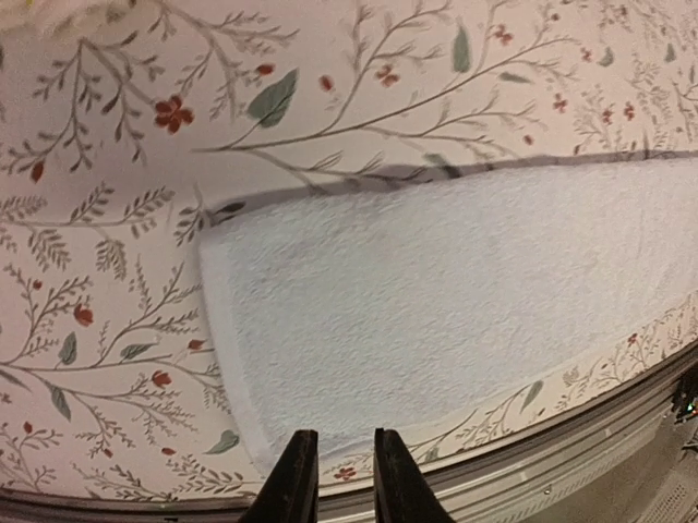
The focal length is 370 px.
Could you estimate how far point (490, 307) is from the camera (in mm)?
231

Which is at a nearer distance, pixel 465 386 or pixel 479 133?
pixel 479 133

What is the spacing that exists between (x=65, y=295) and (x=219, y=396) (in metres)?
0.104

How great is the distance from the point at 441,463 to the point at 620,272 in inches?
8.85

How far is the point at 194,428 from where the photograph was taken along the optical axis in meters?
0.198

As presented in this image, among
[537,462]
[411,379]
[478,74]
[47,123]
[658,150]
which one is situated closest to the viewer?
[47,123]

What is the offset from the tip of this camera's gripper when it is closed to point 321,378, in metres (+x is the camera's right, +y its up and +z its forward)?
(-0.015, -0.020, 0.117)

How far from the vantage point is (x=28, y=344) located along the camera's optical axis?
158 millimetres

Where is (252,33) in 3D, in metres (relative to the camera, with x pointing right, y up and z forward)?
(-0.045, 0.109, 0.155)

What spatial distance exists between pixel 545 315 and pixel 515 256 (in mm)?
64

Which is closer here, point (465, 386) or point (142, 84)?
point (142, 84)

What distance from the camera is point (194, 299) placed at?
0.591ft

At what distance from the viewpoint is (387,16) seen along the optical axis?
169 mm

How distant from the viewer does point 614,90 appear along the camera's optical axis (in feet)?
0.724

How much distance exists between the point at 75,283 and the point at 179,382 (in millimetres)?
80

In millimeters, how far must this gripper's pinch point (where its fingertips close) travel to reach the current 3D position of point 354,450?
162

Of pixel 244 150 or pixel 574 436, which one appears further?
pixel 574 436

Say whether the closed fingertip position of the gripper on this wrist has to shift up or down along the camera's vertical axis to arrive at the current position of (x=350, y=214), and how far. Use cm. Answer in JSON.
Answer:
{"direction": "up", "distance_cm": 7.4}

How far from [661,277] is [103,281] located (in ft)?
1.564

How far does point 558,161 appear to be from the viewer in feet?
0.724

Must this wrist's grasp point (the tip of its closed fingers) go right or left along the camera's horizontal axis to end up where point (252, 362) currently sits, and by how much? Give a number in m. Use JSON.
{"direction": "left", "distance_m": 0.052}

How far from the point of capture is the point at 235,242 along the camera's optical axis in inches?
7.05

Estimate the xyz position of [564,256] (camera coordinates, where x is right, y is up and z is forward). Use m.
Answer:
(0.160, 0.000, 0.240)

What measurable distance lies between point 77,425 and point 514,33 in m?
0.371

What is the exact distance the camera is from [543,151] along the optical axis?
215mm

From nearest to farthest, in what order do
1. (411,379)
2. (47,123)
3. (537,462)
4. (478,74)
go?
1. (47,123)
2. (478,74)
3. (411,379)
4. (537,462)

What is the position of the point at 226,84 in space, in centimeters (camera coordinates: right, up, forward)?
(-5.7, 8.2, 15.9)
